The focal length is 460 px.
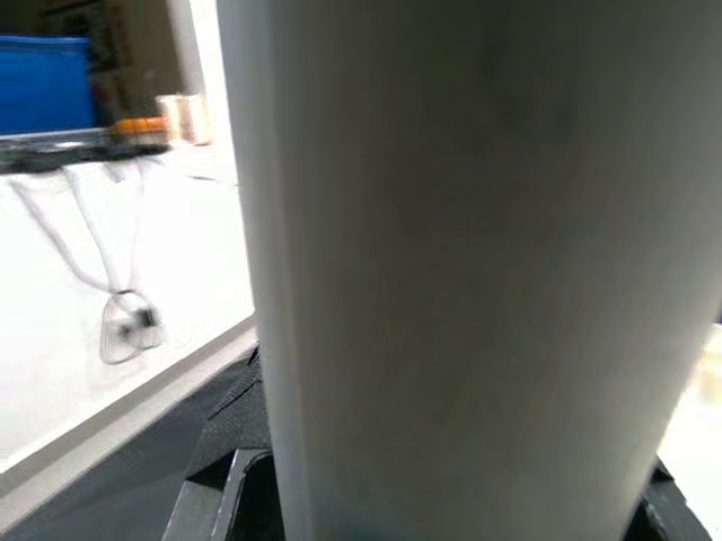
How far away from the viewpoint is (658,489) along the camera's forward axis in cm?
6.5

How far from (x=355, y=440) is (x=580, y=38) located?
0.155ft

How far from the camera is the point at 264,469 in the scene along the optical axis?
6.8 cm

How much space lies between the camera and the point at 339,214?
4.5cm

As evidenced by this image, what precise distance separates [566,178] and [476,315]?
0.050 feet

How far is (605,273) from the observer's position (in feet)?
0.145

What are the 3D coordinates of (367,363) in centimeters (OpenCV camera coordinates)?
(0.0, 1.1, 5.0)

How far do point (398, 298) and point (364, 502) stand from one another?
0.030m

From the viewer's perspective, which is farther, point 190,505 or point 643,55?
point 190,505

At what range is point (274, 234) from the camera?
4.9 centimetres

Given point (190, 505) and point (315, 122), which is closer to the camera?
point (315, 122)

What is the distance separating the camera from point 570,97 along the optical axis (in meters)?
0.038

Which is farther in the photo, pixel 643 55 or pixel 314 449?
pixel 314 449

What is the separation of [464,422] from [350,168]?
3.1 cm

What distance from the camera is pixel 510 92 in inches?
1.51

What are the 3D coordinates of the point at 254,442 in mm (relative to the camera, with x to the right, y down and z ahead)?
(-17, 27, 70)

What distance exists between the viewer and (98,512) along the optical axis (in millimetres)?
332

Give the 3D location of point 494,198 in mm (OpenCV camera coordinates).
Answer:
(12, -6, 41)

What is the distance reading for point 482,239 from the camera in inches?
1.68

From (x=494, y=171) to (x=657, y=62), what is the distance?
0.051 feet
